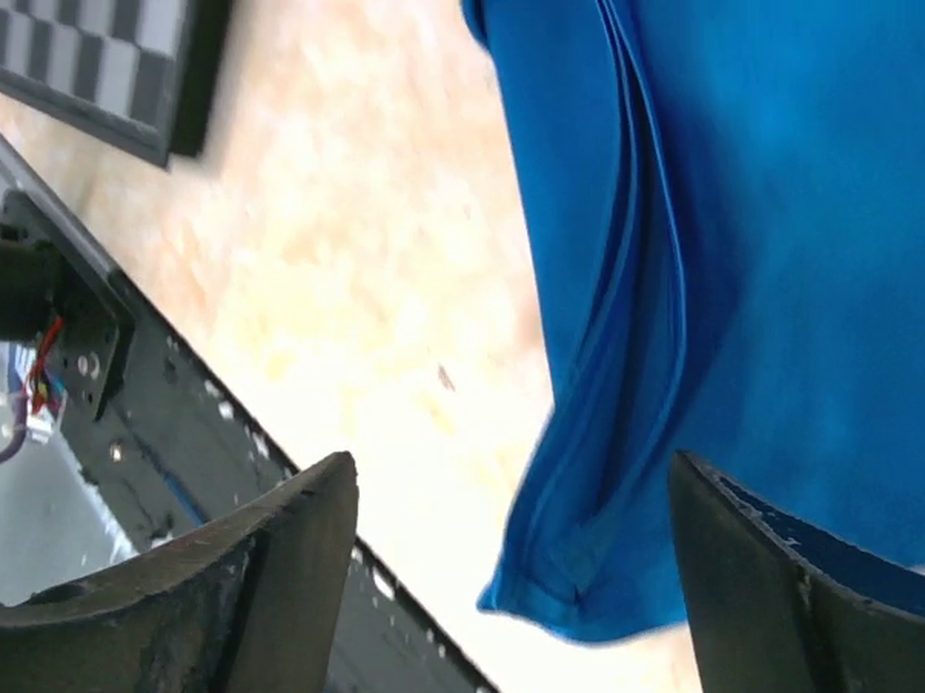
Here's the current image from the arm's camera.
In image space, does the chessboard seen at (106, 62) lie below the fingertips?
No.
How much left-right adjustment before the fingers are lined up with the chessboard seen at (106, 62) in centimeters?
Laterally, the chessboard lies away from the gripper tips by 22.0 centimetres to the left.
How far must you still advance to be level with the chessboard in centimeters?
Only counting the approach direction, the chessboard is forward of the fingertip plane by 27.0 centimetres.
